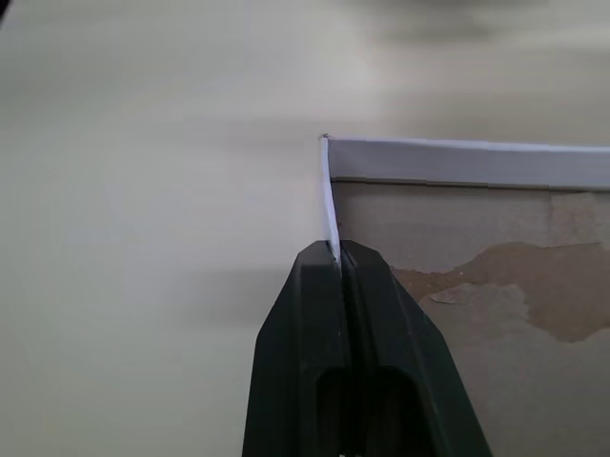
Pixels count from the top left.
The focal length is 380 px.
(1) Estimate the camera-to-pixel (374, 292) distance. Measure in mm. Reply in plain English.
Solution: The camera sees pixel (374, 292) at a depth of 69 millimeters.
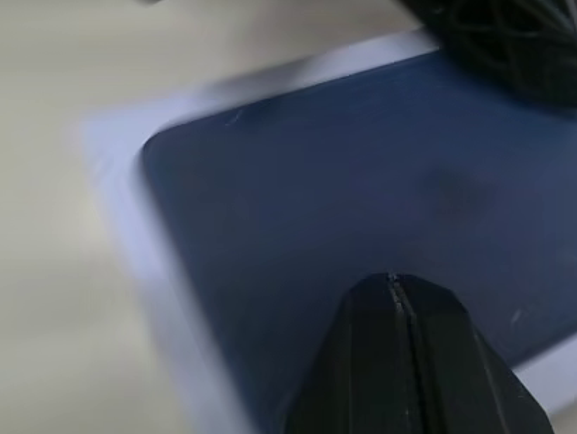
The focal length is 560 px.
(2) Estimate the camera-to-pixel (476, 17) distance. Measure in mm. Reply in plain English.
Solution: The camera sees pixel (476, 17) at a depth of 127 millimeters.
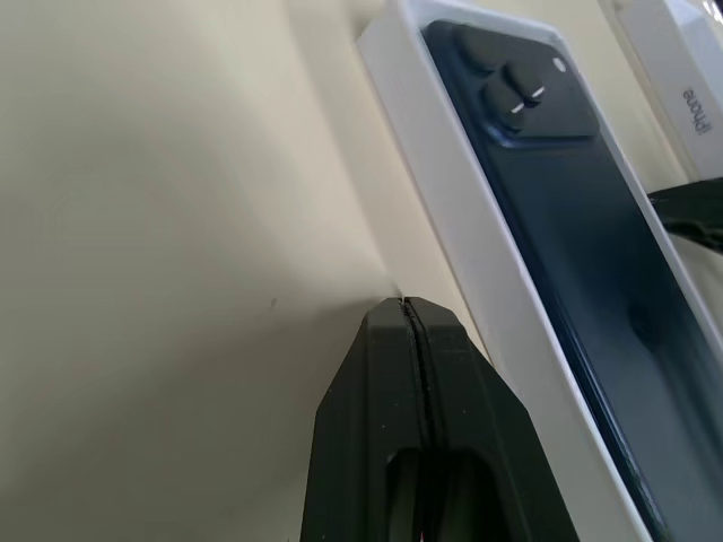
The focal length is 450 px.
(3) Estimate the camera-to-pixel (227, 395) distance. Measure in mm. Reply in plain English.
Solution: The camera sees pixel (227, 395) at a depth of 80 millimeters.
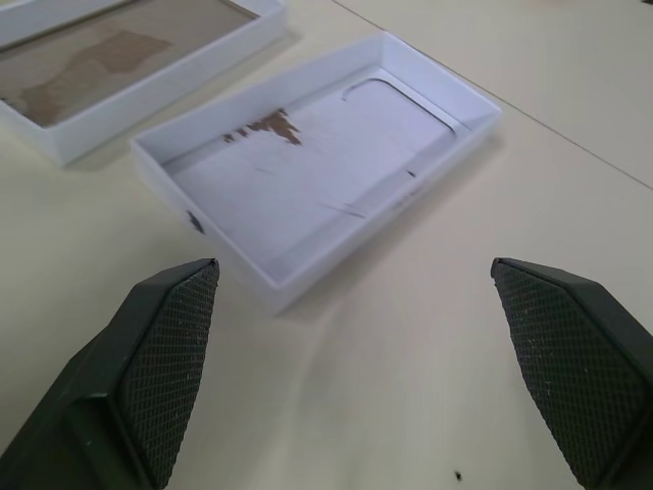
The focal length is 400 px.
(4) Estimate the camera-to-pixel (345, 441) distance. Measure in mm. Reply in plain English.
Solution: The camera sees pixel (345, 441) at a depth of 149 millimeters.
